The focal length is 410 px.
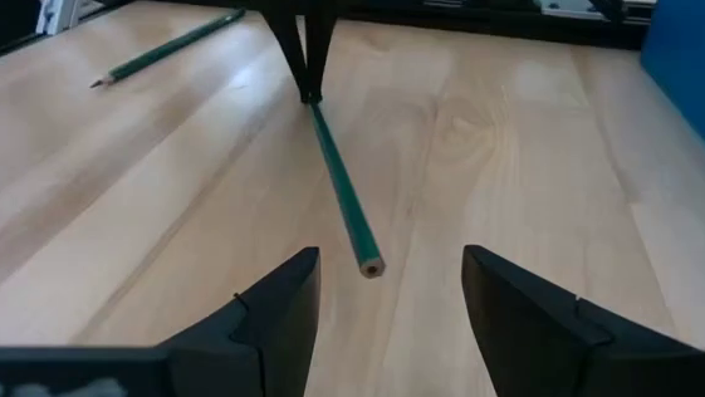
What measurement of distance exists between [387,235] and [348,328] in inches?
1.79

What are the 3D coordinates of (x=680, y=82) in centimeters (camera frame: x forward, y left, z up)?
(24.9, -20.2, 7.2)

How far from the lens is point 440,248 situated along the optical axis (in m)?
0.163

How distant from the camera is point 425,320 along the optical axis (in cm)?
13.8

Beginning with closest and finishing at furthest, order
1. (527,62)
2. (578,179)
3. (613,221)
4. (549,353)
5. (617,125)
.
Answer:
(549,353), (613,221), (578,179), (617,125), (527,62)

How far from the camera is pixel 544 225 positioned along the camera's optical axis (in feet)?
0.567

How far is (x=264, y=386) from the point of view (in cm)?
6.2

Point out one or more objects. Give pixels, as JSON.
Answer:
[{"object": "green pencil", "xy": [339, 200]}]

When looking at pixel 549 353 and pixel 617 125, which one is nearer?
pixel 549 353

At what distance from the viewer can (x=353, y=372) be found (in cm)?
12.4

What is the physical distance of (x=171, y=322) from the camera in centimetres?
13.5

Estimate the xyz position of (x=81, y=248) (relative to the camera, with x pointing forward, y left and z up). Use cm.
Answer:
(15.9, 10.7, -1.9)

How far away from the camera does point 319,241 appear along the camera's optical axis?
0.164m

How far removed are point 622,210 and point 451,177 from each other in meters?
0.076

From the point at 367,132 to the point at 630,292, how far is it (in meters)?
0.139

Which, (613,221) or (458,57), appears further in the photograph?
(458,57)

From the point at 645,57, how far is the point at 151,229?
0.345 meters

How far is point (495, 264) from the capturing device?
0.091m
